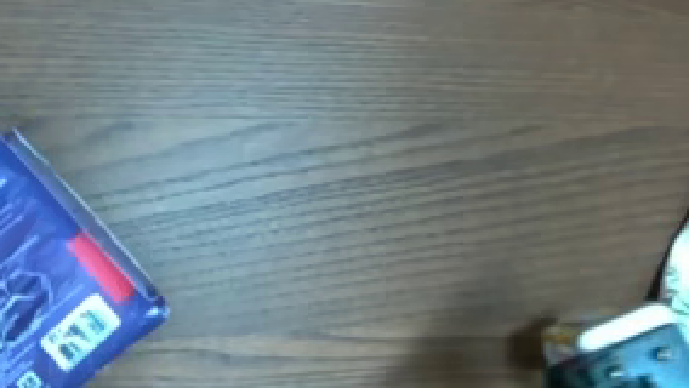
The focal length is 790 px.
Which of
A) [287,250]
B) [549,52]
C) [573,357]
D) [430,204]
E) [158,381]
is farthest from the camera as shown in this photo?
[549,52]

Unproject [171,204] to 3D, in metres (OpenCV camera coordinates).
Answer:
(-0.096, 0.006, 0.433)

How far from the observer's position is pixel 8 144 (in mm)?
361

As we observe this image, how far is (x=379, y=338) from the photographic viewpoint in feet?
1.532

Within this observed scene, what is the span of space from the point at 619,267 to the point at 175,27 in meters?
0.322

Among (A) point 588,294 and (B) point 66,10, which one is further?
(A) point 588,294

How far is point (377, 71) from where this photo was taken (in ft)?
1.580

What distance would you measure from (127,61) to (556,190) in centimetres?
28.0

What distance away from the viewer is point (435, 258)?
19.03 inches

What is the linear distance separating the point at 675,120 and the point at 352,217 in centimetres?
24.9

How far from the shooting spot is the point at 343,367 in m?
0.458

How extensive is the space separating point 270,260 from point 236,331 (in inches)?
1.70

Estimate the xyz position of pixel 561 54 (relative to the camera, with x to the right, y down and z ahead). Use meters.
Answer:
(0.144, -0.093, 0.527)

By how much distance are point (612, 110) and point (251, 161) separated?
0.253 meters

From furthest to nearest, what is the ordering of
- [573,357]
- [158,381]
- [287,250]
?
[287,250], [158,381], [573,357]

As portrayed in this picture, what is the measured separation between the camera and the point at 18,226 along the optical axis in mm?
352

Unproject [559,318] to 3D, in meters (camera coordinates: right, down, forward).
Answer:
(0.135, 0.078, 0.508)

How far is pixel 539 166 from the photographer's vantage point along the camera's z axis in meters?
0.514

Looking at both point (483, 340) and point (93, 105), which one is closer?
point (93, 105)

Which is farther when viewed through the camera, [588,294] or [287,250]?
[588,294]

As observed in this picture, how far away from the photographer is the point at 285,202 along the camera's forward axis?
1.492ft

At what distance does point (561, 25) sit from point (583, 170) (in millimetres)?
99

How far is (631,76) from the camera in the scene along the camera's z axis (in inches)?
21.44
